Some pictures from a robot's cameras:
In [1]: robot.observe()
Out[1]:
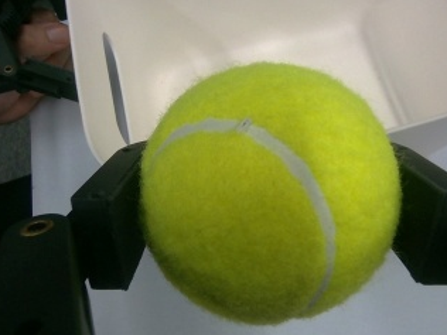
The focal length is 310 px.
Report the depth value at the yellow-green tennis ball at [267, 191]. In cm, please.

Maybe 6.2 centimeters.

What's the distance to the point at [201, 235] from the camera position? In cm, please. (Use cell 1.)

Its depth is about 6.6 centimeters.

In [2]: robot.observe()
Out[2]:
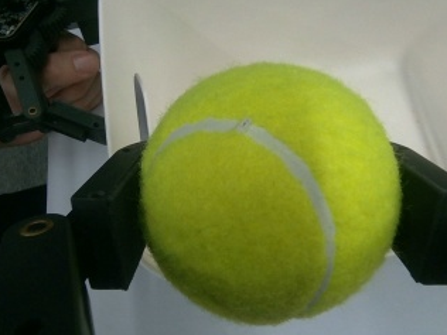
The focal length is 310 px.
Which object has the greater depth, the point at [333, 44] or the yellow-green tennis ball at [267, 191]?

The point at [333, 44].

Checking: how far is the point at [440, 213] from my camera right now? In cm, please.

Around 6.9 centimeters.

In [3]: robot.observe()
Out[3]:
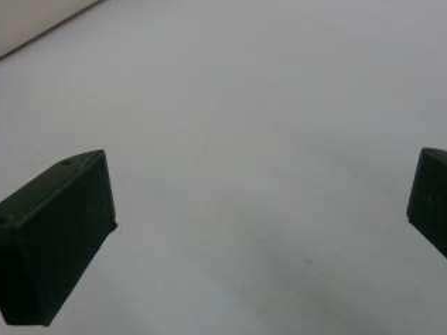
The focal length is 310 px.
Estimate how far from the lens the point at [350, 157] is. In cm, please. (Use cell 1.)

I'd say 6.2 centimeters.

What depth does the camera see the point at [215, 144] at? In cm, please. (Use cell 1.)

6.4 centimeters.

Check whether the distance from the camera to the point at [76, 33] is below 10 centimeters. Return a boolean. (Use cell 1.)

false

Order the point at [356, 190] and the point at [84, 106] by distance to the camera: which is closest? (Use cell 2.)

The point at [356, 190] is nearer the lens.

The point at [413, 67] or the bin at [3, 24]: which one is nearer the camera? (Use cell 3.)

The point at [413, 67] is closer.

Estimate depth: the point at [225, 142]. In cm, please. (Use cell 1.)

I'd say 6.4 centimeters.

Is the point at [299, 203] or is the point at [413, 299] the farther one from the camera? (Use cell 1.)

It's the point at [413, 299].

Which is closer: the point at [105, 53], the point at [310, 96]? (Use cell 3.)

the point at [310, 96]

